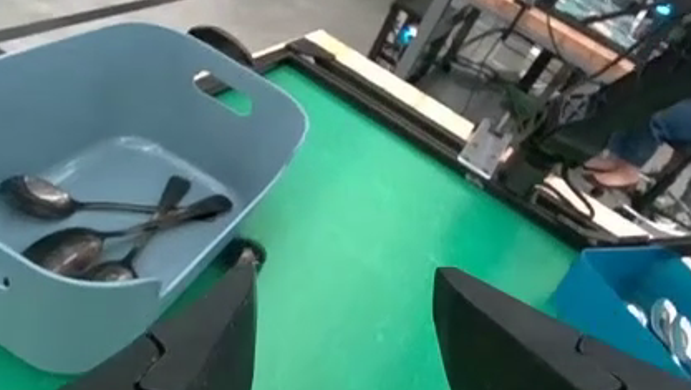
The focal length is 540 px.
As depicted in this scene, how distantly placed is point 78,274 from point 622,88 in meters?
0.556

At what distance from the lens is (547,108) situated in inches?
27.05

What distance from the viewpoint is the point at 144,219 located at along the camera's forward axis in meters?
0.434

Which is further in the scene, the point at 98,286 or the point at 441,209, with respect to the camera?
the point at 441,209

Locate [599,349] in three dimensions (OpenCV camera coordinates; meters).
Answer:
(0.033, 0.020, 0.073)

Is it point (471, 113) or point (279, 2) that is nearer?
point (471, 113)

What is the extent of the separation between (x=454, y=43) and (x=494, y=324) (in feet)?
9.863

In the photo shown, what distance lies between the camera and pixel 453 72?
2.928m

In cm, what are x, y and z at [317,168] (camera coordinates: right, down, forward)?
(-3.3, -3.0, 60.8)

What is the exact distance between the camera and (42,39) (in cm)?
193.6

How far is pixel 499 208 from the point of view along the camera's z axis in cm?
71.5

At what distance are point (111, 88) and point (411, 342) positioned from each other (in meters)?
0.342

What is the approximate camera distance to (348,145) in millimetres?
675

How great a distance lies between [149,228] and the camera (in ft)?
1.388

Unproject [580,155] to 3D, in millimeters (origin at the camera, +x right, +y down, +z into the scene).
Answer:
(282, -48, 672)

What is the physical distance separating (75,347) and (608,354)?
0.948ft

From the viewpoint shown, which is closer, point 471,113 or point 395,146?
point 395,146

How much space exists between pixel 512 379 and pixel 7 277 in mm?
257

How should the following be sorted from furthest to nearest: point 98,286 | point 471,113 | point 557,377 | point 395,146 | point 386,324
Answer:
point 471,113
point 395,146
point 386,324
point 98,286
point 557,377

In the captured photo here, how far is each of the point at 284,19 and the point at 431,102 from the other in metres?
2.340

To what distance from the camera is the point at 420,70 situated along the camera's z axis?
99.65 inches

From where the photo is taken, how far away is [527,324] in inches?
3.17

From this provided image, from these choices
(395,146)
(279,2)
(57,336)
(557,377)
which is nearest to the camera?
(557,377)
